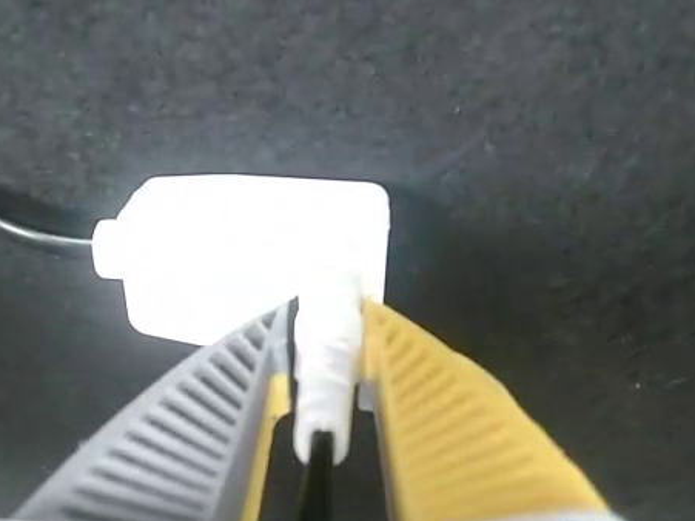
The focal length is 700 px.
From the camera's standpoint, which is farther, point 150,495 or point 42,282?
point 42,282

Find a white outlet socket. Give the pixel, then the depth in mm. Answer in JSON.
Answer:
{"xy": [255, 252], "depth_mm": 129}

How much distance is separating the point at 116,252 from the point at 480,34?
0.260 feet

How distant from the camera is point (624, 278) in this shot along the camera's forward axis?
0.124 m

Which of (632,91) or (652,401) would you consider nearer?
(632,91)

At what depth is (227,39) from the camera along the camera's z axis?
0.372 feet

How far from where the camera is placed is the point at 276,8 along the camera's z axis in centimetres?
10.9

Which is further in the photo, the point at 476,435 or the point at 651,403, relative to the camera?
the point at 651,403

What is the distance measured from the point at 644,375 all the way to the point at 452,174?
0.054 meters

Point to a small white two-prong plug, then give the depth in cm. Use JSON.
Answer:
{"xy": [327, 369], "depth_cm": 11.9}

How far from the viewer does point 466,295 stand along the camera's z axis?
0.133m

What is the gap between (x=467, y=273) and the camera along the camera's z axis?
0.426 feet

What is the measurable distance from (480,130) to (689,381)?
6.4 centimetres

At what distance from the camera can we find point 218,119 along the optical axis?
122mm

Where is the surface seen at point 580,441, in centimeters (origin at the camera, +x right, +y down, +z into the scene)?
(4.7, 3.7, 14.6)

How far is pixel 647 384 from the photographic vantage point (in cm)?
13.5

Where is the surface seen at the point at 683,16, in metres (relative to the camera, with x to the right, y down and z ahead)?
(0.050, -0.036, 0.102)

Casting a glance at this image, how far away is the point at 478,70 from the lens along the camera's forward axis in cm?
10.9
